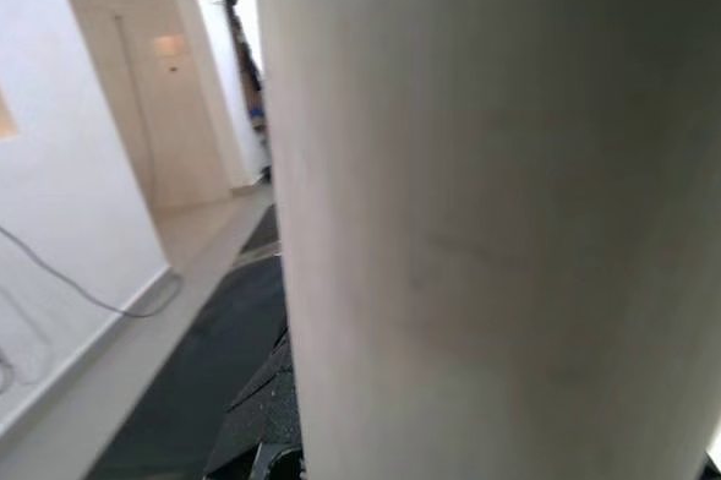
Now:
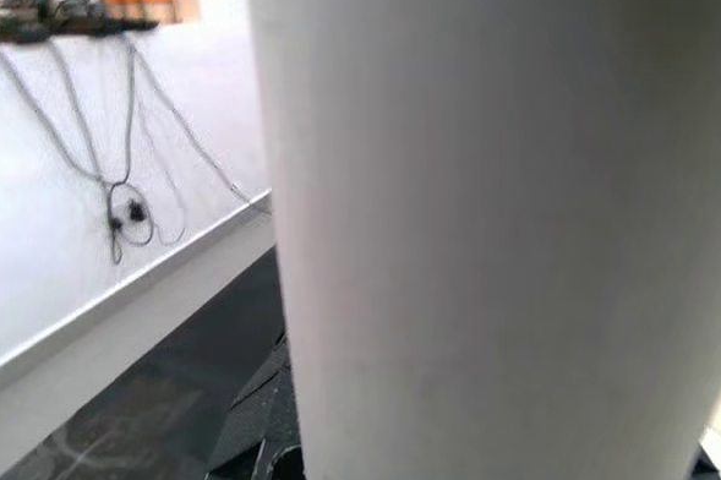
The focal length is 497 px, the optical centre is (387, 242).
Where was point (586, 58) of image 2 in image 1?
out of view
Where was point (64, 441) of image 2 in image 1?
out of view
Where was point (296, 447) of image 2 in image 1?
on the gripper
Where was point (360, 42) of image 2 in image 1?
out of view
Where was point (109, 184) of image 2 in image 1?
out of view
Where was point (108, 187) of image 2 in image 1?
out of view
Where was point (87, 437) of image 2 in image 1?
out of view
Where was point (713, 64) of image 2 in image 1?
out of view
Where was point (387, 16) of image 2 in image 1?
out of view
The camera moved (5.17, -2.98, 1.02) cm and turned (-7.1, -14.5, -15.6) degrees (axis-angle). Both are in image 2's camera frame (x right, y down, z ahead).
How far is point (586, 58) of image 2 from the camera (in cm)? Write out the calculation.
Same point in image 1: out of view, so can't triangulate
Depth ≈ 4.4 cm
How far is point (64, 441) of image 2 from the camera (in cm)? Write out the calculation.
Same point in image 1: out of view, so can't triangulate
Depth ≈ 32.0 cm
